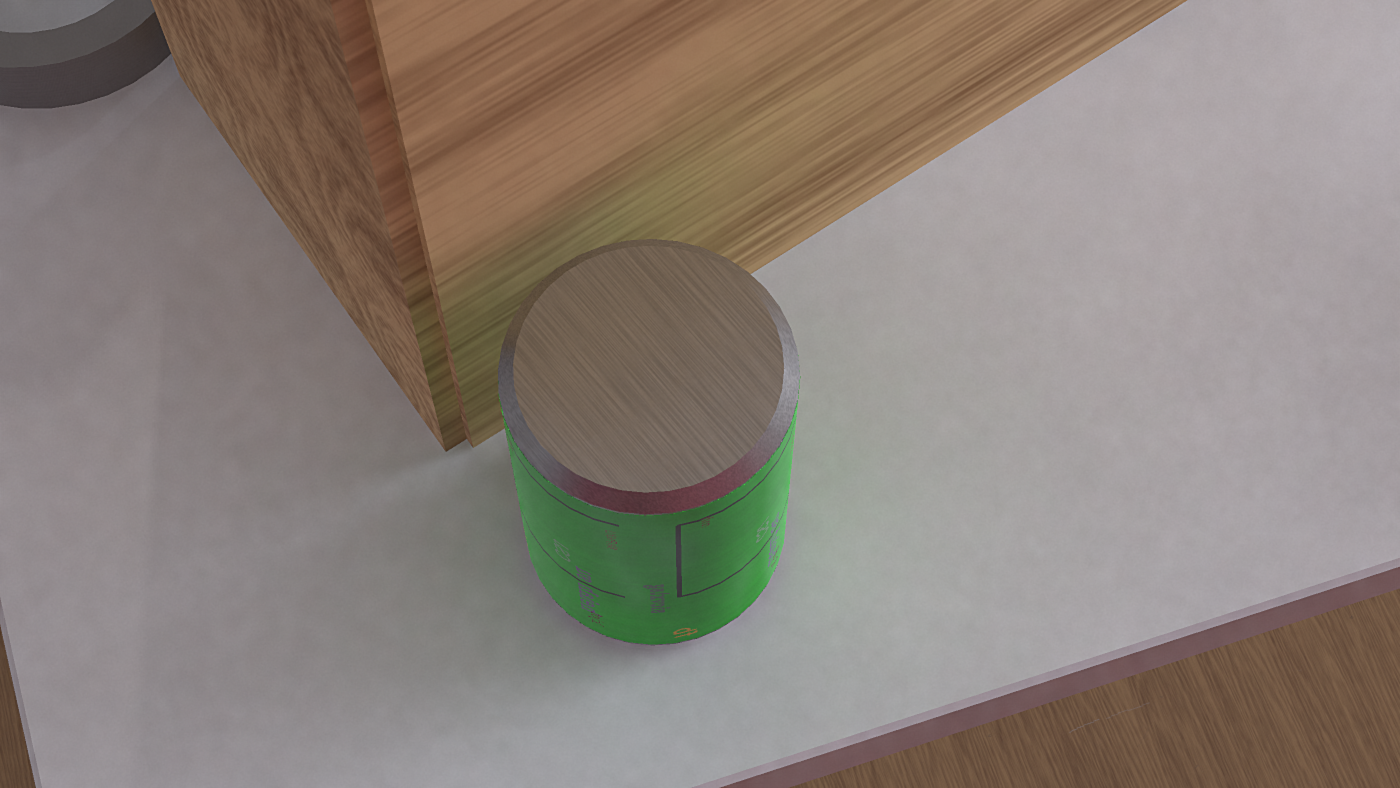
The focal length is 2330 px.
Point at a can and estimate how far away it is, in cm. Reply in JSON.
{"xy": [651, 437], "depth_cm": 55.9}
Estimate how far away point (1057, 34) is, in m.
0.696
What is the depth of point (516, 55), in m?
0.515
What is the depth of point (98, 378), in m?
0.686
